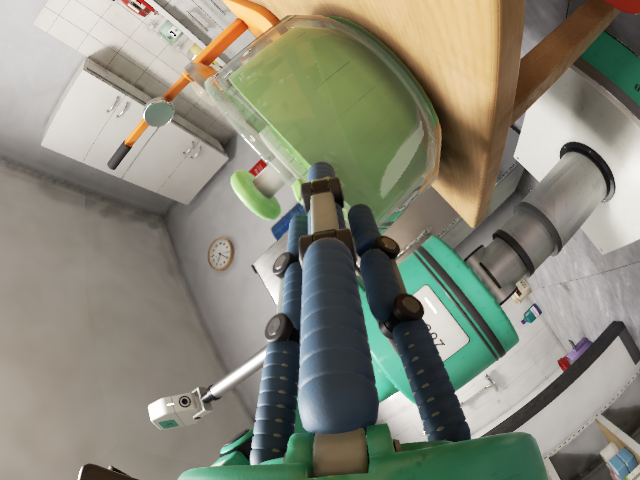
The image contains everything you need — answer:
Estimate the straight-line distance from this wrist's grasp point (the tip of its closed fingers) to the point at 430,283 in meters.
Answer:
0.447

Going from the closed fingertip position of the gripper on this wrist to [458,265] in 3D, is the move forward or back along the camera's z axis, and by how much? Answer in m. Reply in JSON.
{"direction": "forward", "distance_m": 0.361}

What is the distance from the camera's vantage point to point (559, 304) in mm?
2191

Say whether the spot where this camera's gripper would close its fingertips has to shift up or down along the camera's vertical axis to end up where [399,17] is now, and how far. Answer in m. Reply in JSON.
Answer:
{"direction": "up", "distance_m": 0.122}

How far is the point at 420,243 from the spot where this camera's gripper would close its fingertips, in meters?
1.196

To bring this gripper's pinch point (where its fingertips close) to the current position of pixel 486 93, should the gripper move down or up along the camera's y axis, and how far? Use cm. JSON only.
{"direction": "up", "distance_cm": 6.9}

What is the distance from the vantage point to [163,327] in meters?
2.122

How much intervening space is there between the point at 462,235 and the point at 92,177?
3087mm

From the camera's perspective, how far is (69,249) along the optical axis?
1.742 meters

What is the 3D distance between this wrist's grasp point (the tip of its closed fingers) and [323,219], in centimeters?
6.4

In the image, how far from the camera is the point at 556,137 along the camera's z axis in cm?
59.8

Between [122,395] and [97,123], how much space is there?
188.0cm

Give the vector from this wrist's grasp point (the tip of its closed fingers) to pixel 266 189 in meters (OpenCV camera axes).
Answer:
(-0.060, -0.038, 0.127)

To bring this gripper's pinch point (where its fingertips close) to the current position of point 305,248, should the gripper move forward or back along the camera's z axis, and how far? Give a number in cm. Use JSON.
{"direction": "back", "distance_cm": 7.8}

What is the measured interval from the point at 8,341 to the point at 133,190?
6.649 ft

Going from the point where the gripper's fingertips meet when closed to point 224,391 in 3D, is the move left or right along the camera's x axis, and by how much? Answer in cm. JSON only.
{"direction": "left", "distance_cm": 33.5}

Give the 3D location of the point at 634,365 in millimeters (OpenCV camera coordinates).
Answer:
(2043, 815, 1044)

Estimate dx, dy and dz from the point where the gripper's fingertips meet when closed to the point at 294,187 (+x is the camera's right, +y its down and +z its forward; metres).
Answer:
(-0.021, -0.019, 0.013)

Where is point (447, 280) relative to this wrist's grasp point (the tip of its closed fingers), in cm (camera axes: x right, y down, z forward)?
(23.9, 9.2, 36.0)

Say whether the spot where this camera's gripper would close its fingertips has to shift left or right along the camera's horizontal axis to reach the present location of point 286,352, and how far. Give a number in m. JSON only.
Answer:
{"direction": "left", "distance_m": 0.019}
